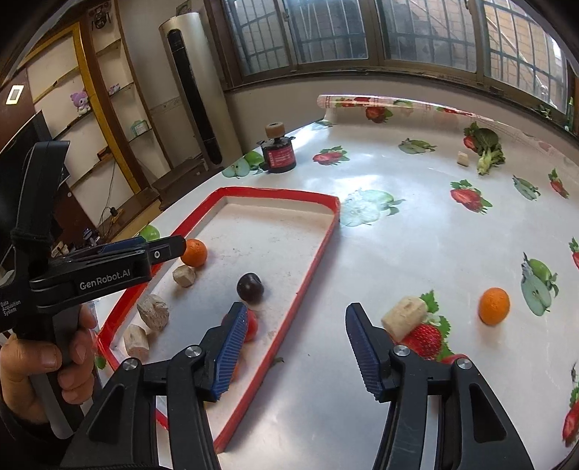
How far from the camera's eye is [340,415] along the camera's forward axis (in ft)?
0.42

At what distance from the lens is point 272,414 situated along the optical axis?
13.7cm

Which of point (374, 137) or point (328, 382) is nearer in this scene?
point (328, 382)

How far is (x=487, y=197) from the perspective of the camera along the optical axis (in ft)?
0.84

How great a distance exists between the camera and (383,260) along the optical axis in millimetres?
225

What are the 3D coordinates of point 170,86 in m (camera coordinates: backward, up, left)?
(-1.536, 1.376, 1.087)

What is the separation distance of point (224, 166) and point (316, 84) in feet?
3.62

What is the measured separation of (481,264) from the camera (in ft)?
0.61

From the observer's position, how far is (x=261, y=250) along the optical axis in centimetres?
27.0

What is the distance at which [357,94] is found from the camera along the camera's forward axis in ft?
3.80

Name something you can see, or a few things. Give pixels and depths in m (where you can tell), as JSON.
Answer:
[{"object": "dark plum", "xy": [251, 287], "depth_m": 0.210}, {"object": "small orange", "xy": [493, 306]}, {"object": "pale block", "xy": [405, 315], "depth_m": 0.152}, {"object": "tomato", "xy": [251, 324]}]

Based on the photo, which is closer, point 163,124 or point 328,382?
point 328,382

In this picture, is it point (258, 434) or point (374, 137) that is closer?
point (258, 434)

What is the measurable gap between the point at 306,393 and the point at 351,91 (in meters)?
1.49

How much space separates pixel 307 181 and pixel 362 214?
128mm

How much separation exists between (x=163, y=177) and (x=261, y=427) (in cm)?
171.9

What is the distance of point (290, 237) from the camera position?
277 millimetres

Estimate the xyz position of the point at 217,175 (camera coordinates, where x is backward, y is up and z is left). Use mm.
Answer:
(-418, 117, 141)
